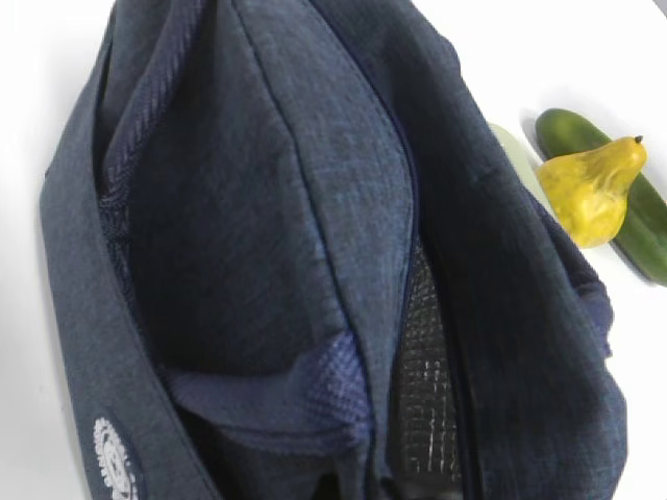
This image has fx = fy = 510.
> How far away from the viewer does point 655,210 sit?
About 41.8 centimetres
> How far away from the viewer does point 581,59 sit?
About 55.6 centimetres
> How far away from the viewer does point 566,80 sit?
About 52.8 centimetres
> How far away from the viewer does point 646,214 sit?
About 41.5 centimetres
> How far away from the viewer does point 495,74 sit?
About 48.8 centimetres
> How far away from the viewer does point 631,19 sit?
About 64.1 centimetres
